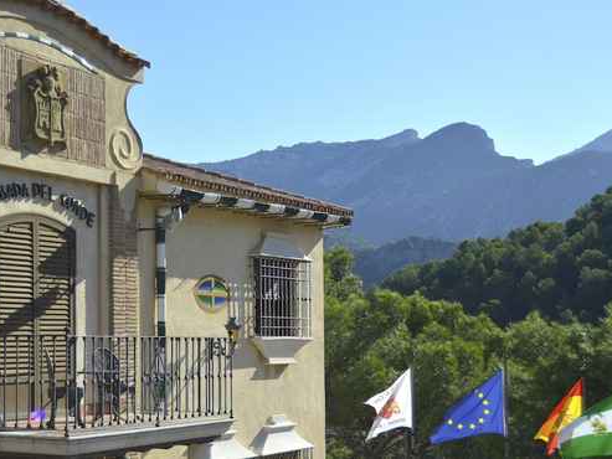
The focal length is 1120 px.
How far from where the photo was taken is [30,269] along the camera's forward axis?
1253 centimetres

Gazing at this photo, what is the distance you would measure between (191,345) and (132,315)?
1.49 metres

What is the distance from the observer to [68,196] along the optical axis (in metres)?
13.1

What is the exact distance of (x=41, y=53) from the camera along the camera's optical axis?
12.8 meters

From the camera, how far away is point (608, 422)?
1639cm

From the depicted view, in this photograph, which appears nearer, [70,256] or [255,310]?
[70,256]

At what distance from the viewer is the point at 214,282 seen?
51.5 ft

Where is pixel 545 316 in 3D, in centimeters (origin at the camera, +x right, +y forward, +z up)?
(1283, 6071, -469)

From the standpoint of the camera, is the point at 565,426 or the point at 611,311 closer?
the point at 565,426

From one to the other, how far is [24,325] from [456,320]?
33833 mm

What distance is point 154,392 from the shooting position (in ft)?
41.0

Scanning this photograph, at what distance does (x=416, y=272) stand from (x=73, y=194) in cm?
6236

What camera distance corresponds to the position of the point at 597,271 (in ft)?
193

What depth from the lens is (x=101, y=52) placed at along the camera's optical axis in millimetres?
13779

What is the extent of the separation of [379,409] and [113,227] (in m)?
6.18

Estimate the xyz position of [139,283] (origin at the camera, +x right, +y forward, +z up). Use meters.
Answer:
(-2.13, 14.29, -0.69)

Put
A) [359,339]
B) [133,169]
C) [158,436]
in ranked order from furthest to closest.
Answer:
[359,339], [133,169], [158,436]

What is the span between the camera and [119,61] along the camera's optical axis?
1410 cm

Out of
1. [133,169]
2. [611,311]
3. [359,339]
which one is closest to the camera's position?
[133,169]

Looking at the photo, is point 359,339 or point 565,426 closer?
point 565,426

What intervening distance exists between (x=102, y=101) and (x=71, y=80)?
0.64 m

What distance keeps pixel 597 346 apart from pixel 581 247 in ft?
131

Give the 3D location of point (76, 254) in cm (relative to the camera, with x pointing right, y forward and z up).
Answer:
(-272, 1320, -30)
